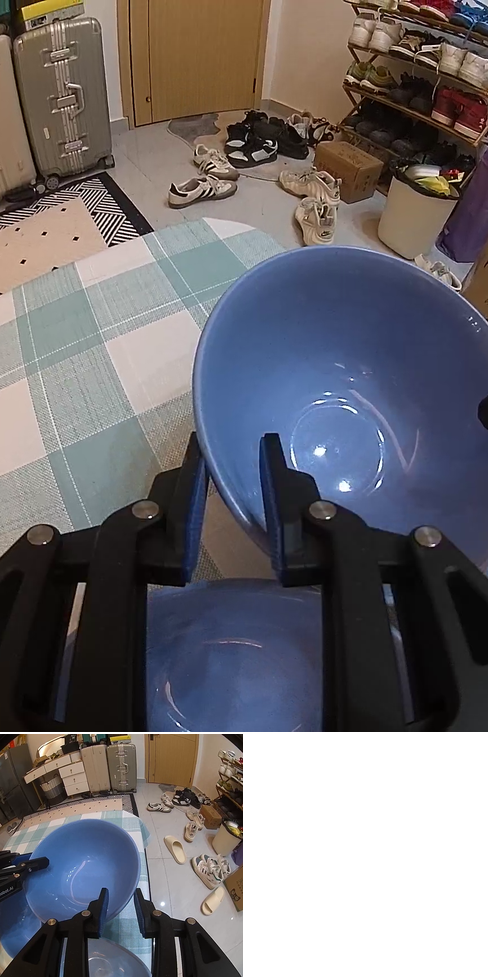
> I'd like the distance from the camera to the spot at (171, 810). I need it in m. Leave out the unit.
1.251
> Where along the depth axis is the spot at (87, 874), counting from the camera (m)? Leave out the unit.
0.206
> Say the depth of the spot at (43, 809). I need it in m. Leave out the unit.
1.660
